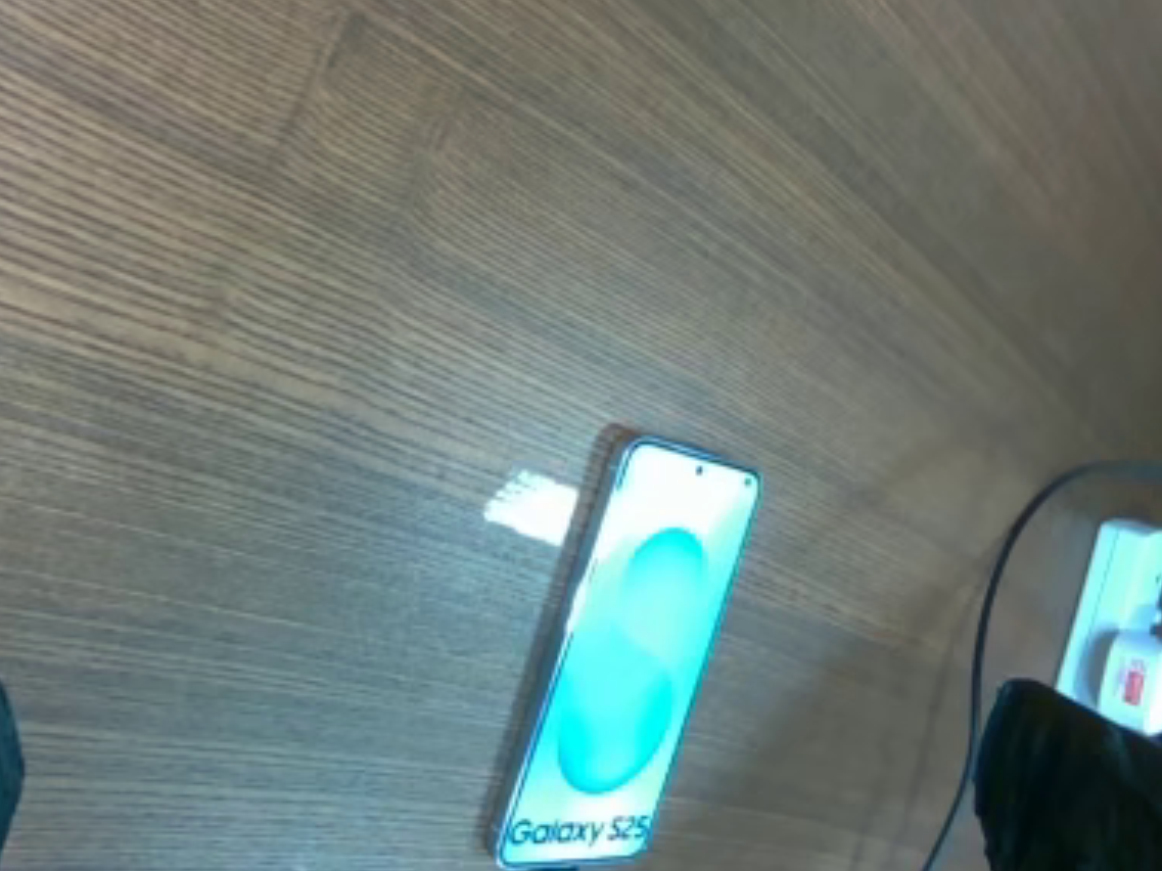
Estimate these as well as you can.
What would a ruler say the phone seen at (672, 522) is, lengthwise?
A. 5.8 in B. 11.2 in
A. 5.8 in
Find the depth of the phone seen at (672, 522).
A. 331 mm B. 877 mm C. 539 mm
A. 331 mm
